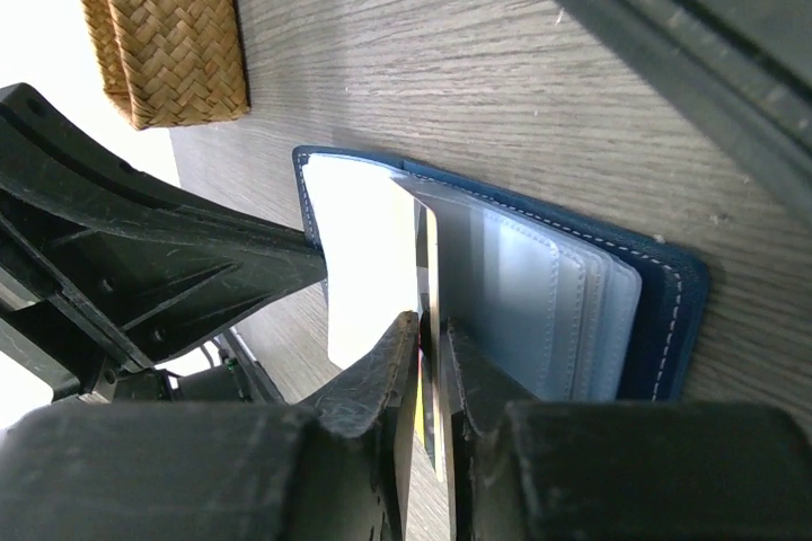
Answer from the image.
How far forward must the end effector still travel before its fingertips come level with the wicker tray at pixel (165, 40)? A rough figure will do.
17 cm.
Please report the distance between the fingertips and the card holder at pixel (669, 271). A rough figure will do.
8 cm.
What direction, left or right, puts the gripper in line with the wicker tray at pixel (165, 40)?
Left.
